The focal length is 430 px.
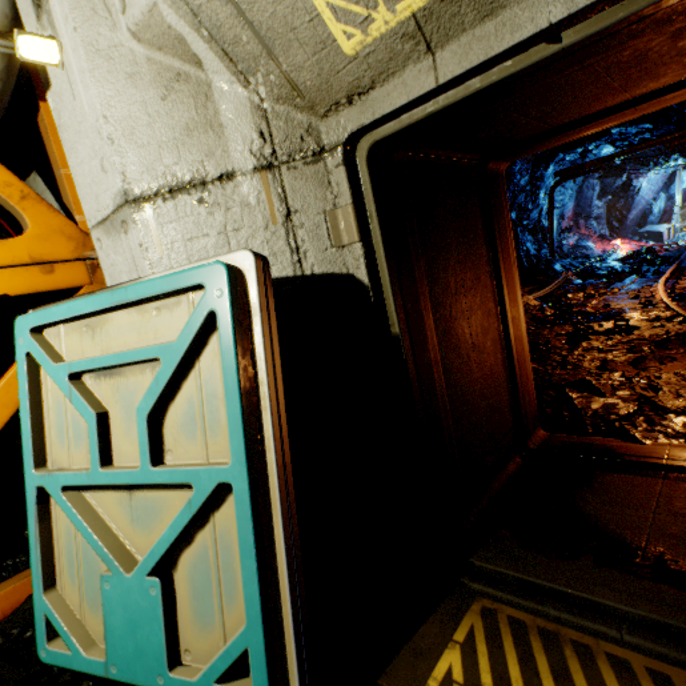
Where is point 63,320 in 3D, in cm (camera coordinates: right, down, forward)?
(-147, -11, 226)

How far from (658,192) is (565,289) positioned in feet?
54.5

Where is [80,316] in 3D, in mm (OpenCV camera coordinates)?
(-1348, -131, 2216)

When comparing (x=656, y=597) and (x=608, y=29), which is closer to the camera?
(x=608, y=29)

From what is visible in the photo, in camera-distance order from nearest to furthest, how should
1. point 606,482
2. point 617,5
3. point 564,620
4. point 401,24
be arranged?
point 617,5 → point 401,24 → point 564,620 → point 606,482

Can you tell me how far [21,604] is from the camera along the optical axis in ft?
9.81

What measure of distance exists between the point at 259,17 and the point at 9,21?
1.93 meters

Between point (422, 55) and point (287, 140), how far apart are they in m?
0.76

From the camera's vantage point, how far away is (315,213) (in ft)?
7.37

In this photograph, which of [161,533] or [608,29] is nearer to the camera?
[608,29]

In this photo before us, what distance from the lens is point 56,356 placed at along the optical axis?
2312 millimetres

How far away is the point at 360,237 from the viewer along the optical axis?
221 centimetres

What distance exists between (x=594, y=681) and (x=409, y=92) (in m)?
2.54

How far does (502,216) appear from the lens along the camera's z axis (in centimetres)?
341

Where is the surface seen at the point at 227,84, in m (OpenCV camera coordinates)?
(-0.57, -1.28, 2.19)

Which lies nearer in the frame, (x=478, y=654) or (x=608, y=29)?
(x=608, y=29)

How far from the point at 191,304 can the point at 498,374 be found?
93.9 inches

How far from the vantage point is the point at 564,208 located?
18326 millimetres

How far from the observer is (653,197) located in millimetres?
22246

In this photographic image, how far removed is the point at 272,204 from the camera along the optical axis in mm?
2256

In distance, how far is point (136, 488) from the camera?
211 cm

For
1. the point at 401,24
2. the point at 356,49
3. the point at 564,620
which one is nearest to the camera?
the point at 401,24

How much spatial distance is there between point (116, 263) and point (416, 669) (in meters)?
2.70
